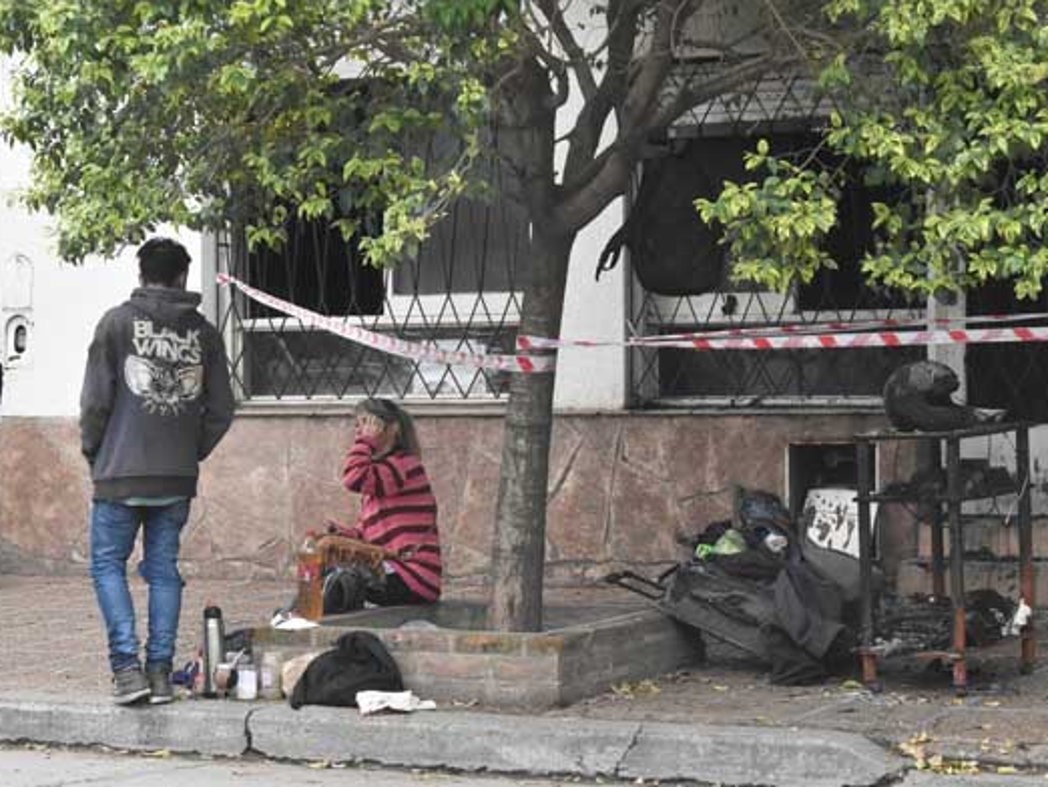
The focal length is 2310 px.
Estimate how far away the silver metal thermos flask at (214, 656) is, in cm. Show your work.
Edge pixels: (213, 604), (211, 697)
Physical span ≈ 36.8 cm
Span in pixels = √((213 - 211)² + (697 - 604)²) = 93 px
Depth = focal length × physical span / span in pixels = 2310 × 36.8 / 93 = 914.1 cm
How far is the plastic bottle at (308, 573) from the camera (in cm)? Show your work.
Edge pixels: (309, 536), (307, 619)
Physical span ≈ 35.6 cm
Span in pixels = √((309 - 307)² + (619 - 536)²) = 83 px
Depth = focal length × physical span / span in pixels = 2310 × 35.6 / 83 = 990.8 cm
